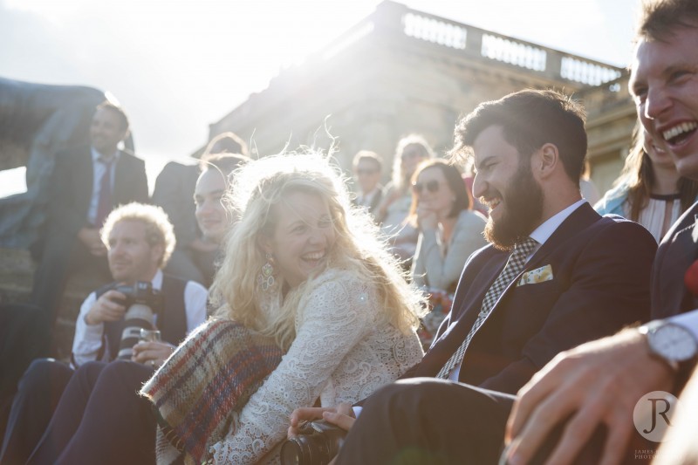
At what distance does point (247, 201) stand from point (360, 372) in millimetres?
1103

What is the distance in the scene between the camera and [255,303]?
377 cm

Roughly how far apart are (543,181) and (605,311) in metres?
0.77

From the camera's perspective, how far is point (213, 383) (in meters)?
3.38

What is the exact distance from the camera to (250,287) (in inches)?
148

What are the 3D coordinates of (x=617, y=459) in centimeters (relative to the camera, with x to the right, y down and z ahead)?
(45, 38, 129)

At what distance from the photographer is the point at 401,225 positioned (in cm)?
751

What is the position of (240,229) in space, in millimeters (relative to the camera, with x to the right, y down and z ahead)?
(-547, -18, 3875)

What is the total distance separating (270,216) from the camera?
12.4 ft

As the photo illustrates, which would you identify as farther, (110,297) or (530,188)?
(110,297)

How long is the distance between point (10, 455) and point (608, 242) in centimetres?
380

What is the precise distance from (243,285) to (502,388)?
1.68 metres

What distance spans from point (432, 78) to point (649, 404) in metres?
19.9

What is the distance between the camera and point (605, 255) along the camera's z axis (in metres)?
2.61

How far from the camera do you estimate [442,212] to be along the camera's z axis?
19.5ft

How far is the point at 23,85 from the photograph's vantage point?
9789mm

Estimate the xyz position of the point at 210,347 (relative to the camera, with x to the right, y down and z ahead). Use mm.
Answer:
(-619, 515, 3443)

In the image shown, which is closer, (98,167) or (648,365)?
(648,365)

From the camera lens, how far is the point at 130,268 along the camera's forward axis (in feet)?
18.2

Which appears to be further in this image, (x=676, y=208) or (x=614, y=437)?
(x=676, y=208)

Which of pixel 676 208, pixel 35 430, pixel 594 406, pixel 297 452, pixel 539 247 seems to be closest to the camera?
pixel 594 406

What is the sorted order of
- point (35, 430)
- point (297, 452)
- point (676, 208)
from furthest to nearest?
point (35, 430)
point (676, 208)
point (297, 452)

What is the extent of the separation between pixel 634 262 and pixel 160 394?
6.77ft
